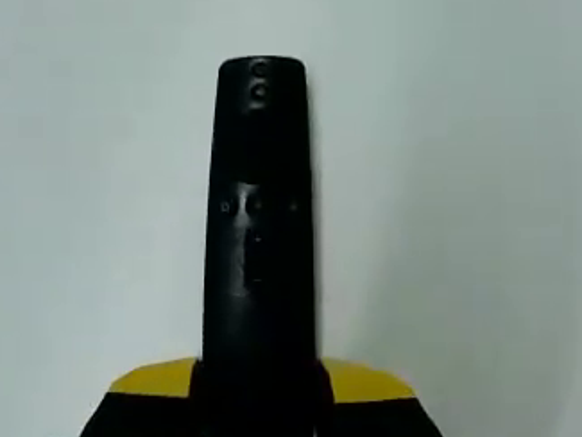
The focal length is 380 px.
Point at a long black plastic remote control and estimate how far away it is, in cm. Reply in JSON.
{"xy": [260, 233], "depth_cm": 12.0}
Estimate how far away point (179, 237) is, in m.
0.147
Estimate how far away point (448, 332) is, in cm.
12.6
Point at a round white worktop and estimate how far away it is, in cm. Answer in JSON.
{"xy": [480, 70], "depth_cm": 17.1}
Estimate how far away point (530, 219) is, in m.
0.140
